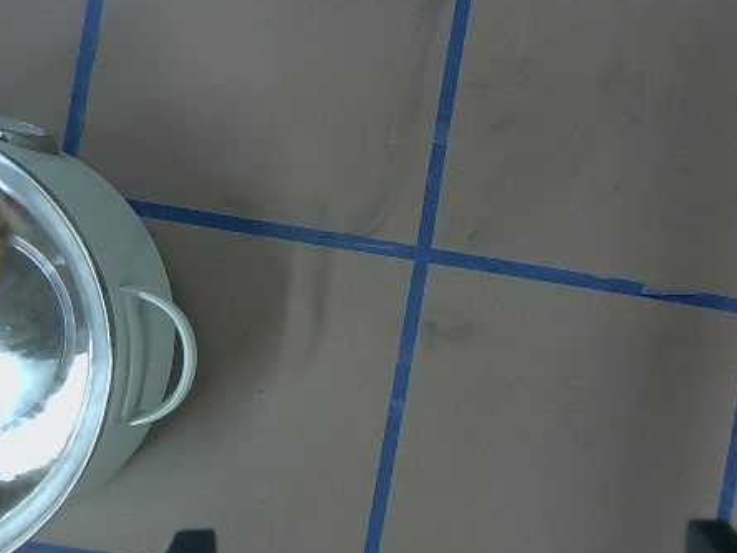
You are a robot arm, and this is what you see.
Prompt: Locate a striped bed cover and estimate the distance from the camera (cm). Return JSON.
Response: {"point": null, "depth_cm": null}

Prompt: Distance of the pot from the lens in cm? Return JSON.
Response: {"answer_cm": 44.3}

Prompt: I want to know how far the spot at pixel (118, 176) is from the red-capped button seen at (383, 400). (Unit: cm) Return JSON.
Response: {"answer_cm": null}

